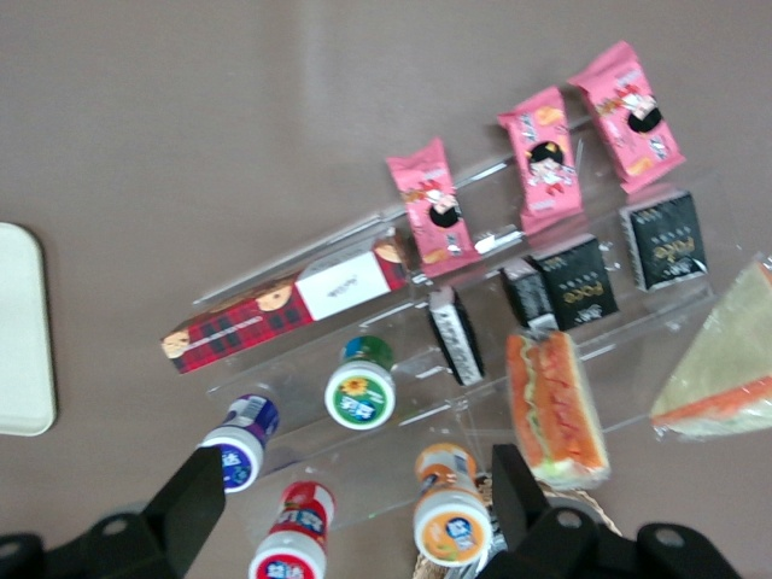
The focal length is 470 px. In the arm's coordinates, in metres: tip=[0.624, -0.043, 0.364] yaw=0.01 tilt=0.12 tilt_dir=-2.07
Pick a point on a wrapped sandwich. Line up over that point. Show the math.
Wrapped sandwich: pixel (555, 411)
Spot straight below the gripper: (398, 282)
Offset right in the image ~ 0.109 m
Offset up in the image ~ -0.065 m
Image right, in the arm's axes = (cos(yaw), sin(yaw)) = (cos(0.01), sin(0.01)) = (1.000, 0.010)
Image up, in the arm's axes = (-sin(yaw), cos(yaw)) = (-0.010, 1.000)
Move = offset right * image right + offset up * image up = 0.109 * (1.000, 0.010) + (-0.065) * (-0.010, 1.000) = (0.110, -0.064) m
Goal = tip + move = (0.624, -0.043) + (0.110, -0.064) = (0.734, -0.107) m
Length of the move = sqrt(0.110**2 + (-0.064)**2) = 0.127 m
Lined up before moving (within 0.02 m)? 0.127 >= 0.02, so no
